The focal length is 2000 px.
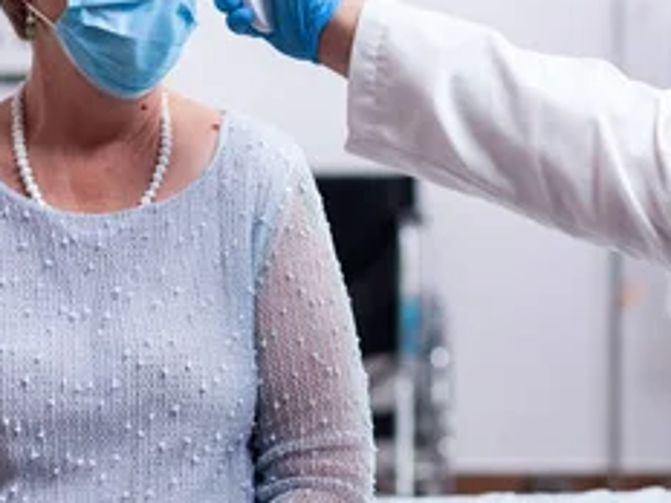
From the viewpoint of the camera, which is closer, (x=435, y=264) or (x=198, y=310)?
(x=198, y=310)

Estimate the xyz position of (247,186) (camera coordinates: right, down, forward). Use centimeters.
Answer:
(-8, -6, 172)

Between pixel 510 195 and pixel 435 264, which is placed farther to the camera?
pixel 435 264

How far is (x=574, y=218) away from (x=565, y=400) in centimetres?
333

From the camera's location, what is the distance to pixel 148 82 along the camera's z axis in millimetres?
1748

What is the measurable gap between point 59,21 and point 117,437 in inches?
14.7

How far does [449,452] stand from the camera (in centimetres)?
466

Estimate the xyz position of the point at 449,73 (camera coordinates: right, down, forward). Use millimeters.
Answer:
(90, -140, 1567)

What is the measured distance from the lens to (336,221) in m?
4.33

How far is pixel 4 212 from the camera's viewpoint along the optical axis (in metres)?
1.68

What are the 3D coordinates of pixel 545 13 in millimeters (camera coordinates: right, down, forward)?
(503, -573, 4770)

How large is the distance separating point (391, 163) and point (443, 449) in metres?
2.68

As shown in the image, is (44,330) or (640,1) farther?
(640,1)

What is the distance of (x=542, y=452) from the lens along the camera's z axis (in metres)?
4.90

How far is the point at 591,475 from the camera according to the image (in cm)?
494

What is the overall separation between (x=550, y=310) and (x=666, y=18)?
76 cm

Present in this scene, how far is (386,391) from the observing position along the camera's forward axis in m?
4.32

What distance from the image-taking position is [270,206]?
5.62ft

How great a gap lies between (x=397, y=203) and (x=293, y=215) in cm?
261

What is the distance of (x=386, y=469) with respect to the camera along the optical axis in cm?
448

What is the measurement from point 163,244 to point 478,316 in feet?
10.6
